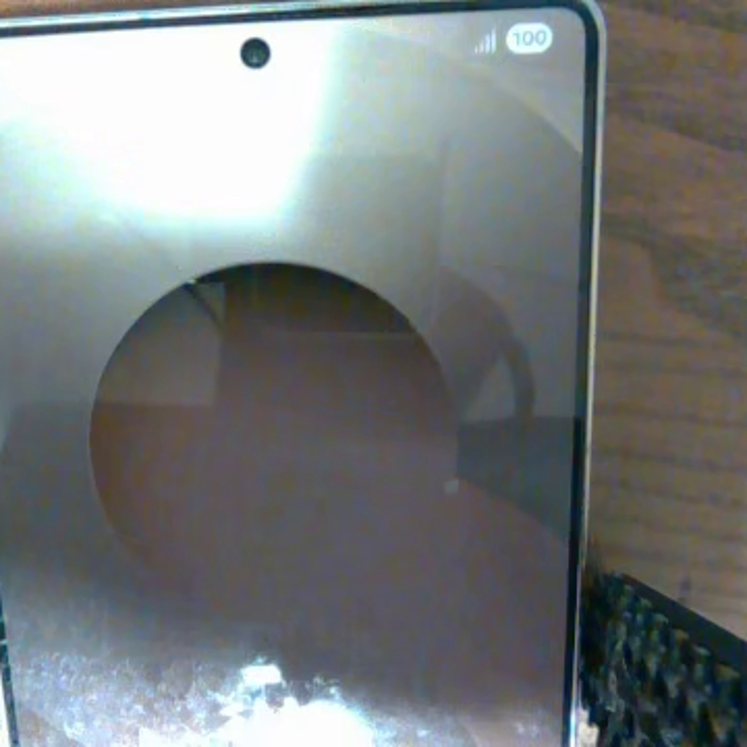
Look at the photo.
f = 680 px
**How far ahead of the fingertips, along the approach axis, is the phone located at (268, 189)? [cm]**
1.1

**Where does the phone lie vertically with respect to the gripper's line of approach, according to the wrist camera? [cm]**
up 5.7

